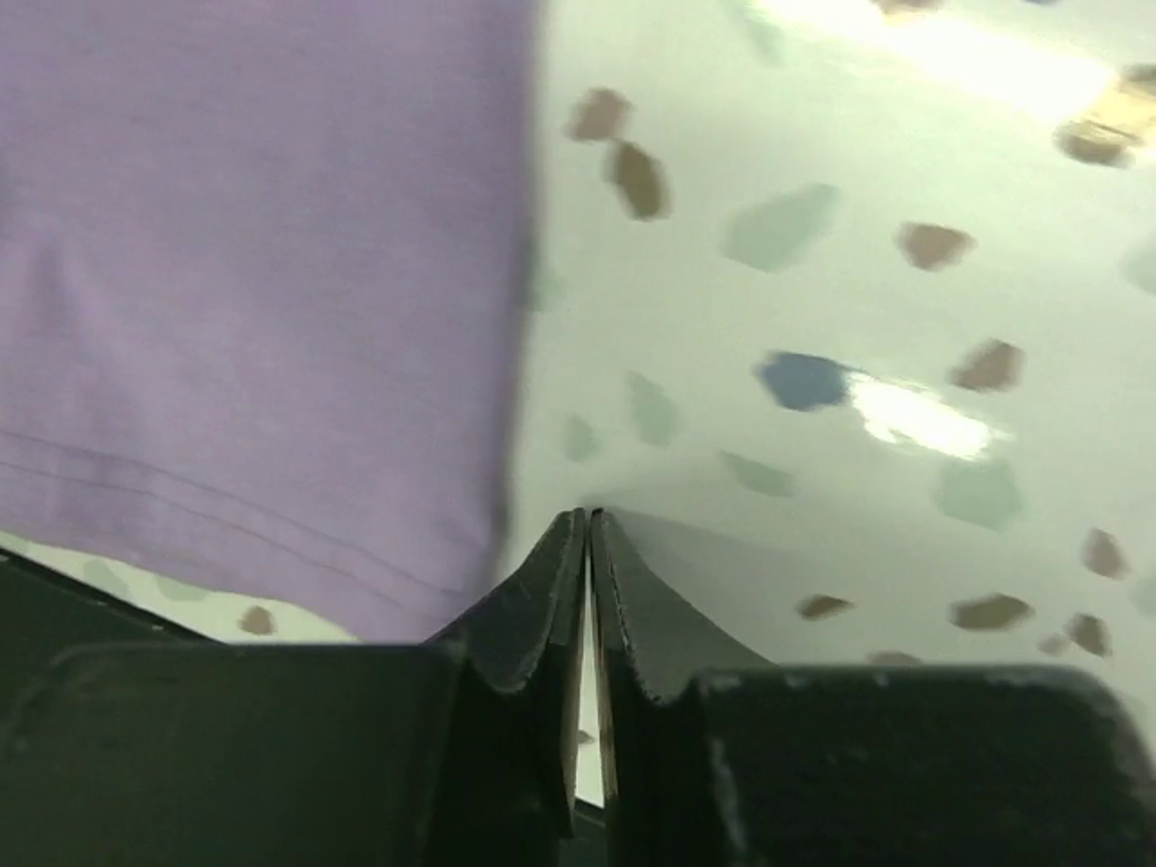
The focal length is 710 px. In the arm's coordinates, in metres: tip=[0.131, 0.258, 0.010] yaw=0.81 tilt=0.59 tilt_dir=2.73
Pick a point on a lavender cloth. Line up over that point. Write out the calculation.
Lavender cloth: pixel (262, 197)
Where the gripper would land: (588, 525)
Gap right in the picture ≈ -0.064 m
Gap up in the picture ≈ 0.066 m
Picture right, in the arm's axes = (cos(yaw), sin(yaw)) = (cos(0.81), sin(0.81)) = (0.689, 0.724)
Picture up, in the arm's axes = (-sin(yaw), cos(yaw)) = (-0.724, 0.689)
Move = gap right * picture right + gap up * picture up = -0.064 * (0.689, 0.724) + 0.066 * (-0.724, 0.689) = (-0.092, -0.001) m
Target = tip + move = (0.131, 0.258) + (-0.092, -0.001) = (0.039, 0.257) m
Distance to move = sqrt((-0.092)^2 + (-0.001)^2) = 0.092 m
Lined up to begin with (within 0.02 m)? 0.092 >= 0.02, so no
